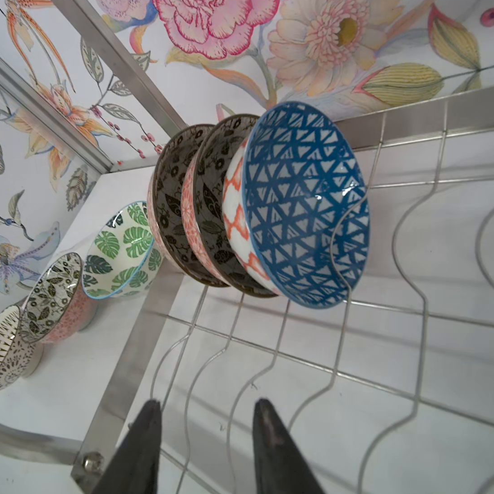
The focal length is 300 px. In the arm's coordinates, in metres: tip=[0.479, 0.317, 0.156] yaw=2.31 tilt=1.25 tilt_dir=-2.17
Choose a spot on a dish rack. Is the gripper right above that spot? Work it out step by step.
Dish rack: pixel (459, 391)
Going straight down, the gripper lands at: (334, 470)
Gap right in the picture: about 0.075 m
Gap up in the picture: about 0.029 m
Picture right, in the arm's axes = (cos(yaw), sin(yaw)) = (cos(2.31), sin(2.31)) = (-0.674, 0.739)
Picture up, in the arm's axes = (-sin(yaw), cos(yaw)) = (-0.739, -0.674)
Move = gap right * picture right + gap up * picture up = 0.075 * (-0.674, 0.739) + 0.029 * (-0.739, -0.674) = (-0.072, 0.036) m
New position = tip + move = (0.479, 0.317) + (-0.072, 0.036) = (0.407, 0.353) m
Distance to move = sqrt((-0.072)^2 + 0.036^2) = 0.080 m
Lined up (within 0.02 m)? 0.080 >= 0.02, so no
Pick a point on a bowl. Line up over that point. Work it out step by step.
Bowl: pixel (122, 260)
Going straight down, the gripper lands at: (334, 470)
Gap right in the picture: about -0.215 m
Gap up in the picture: about 0.227 m
Picture right, in the arm's axes = (cos(yaw), sin(yaw)) = (cos(2.31), sin(2.31)) = (-0.674, 0.739)
Picture up, in the arm's axes = (-sin(yaw), cos(yaw)) = (-0.739, -0.674)
Move = gap right * picture right + gap up * picture up = -0.215 * (-0.674, 0.739) + 0.227 * (-0.739, -0.674) = (-0.023, -0.312) m
New position = tip + move = (0.479, 0.317) + (-0.023, -0.312) = (0.456, 0.005) m
Distance to move = sqrt((-0.023)^2 + (-0.312)^2) = 0.313 m
Lined up already (within 0.02 m)? 0.313 >= 0.02, so no
